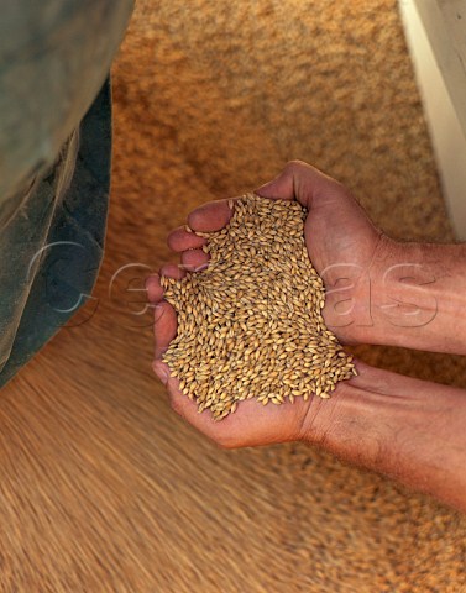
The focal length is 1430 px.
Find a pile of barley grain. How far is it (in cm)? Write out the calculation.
Location: (254, 315)
Edge pixels: (231, 412), (263, 199)
Size in the image = sqrt((263 - 231)^2 + (412 - 199)^2) = 215 px
True size: about 13.5 cm
Depth = focal length * true size / size in the image = 1430 * 13.5 / 215 = 89.8 cm
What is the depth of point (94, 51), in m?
0.666
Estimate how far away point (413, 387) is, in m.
0.915
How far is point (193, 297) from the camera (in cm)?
89.8
